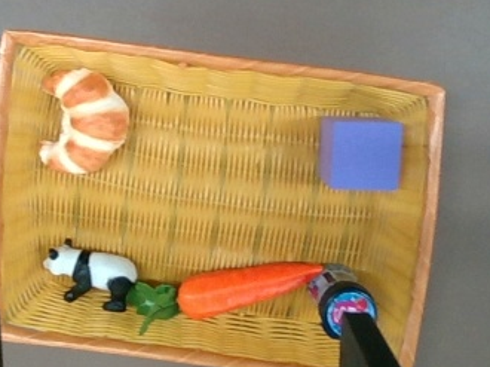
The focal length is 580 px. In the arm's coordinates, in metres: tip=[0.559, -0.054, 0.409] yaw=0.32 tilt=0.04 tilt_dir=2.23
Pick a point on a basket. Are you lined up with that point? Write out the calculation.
Basket: pixel (213, 184)
Where the gripper would land: (202, 170)
Error right in the image: about 0.010 m
Error up in the image: about -0.015 m
Image right, in the arm's axes = (cos(yaw), sin(yaw)) = (cos(0.32), sin(0.32)) = (0.949, 0.315)
Image up, in the arm's axes = (-sin(yaw), cos(yaw)) = (-0.315, 0.949)
Move = error right * image right + error up * image up = 0.010 * (0.949, 0.315) + (-0.015) * (-0.315, 0.949) = (0.014, -0.011) m
Goal = tip + move = (0.559, -0.054) + (0.014, -0.011) = (0.573, -0.065) m
Length of the move = sqrt(0.014^2 + (-0.011)^2) = 0.018 m
Lined up (within 0.02 m)? 0.018 < 0.02, so yes
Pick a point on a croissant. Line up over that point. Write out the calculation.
Croissant: pixel (94, 125)
Where the gripper would land: (202, 170)
Error right in the image: about -0.096 m
Error up in the image: about 0.049 m
Image right, in the arm's axes = (cos(yaw), sin(yaw)) = (cos(0.32), sin(0.32)) = (0.949, 0.315)
Image up, in the arm's axes = (-sin(yaw), cos(yaw)) = (-0.315, 0.949)
Move = error right * image right + error up * image up = -0.096 * (0.949, 0.315) + 0.049 * (-0.315, 0.949) = (-0.107, 0.016) m
Goal = tip + move = (0.559, -0.054) + (-0.107, 0.016) = (0.452, -0.038) m
Length of the move = sqrt((-0.107)^2 + 0.016^2) = 0.108 m
Lined up to begin with (within 0.02 m)? 0.108 >= 0.02, so no
